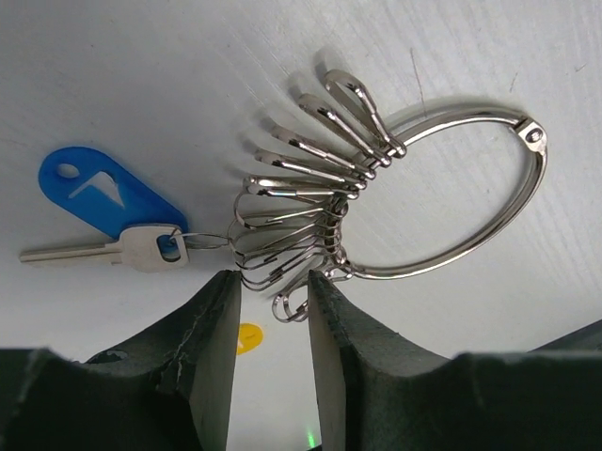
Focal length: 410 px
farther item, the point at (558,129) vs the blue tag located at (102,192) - The point at (558,129)
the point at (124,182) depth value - 11.5 centimeters
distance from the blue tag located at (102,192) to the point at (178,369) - 7.5 centimeters
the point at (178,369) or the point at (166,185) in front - The point at (178,369)
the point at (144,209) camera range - 12.3 centimeters
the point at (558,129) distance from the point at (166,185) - 13.5 centimeters
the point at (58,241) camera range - 12.7 centimeters
